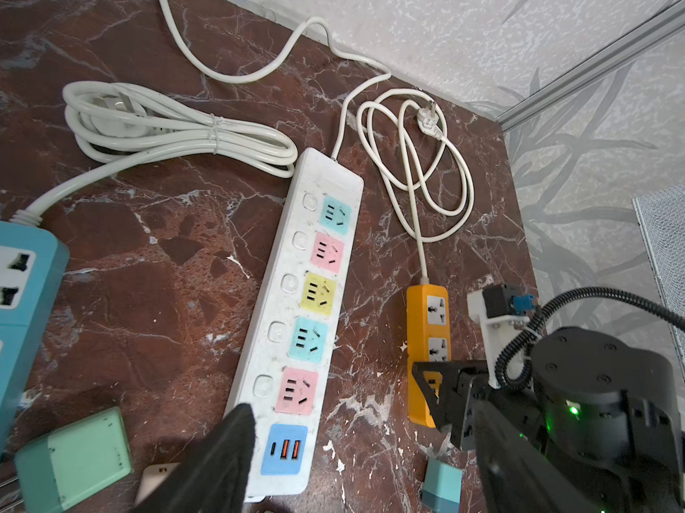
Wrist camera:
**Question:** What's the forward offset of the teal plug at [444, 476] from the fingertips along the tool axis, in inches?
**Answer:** The teal plug at [444, 476] is 5.2 inches ahead.

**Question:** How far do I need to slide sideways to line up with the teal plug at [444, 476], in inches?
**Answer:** For the teal plug at [444, 476]: 3.8 inches to the right.

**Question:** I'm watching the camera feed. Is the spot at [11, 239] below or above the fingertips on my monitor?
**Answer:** The spot at [11, 239] appears above the fingertips in the image.

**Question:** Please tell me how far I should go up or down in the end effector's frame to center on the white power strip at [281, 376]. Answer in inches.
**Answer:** The up/down offset of the white power strip at [281, 376] from the tool axis, in gripper coordinates, is 4.5 inches down.

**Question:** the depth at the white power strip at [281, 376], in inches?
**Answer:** That's 9.9 inches.

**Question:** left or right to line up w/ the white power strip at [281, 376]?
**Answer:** Pretty sure it's left.

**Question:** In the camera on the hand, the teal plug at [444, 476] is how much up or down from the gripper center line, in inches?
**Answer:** A correction of 11.1 inches down.

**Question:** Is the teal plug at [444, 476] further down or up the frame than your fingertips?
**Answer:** In the frame, the teal plug at [444, 476] appears further down.

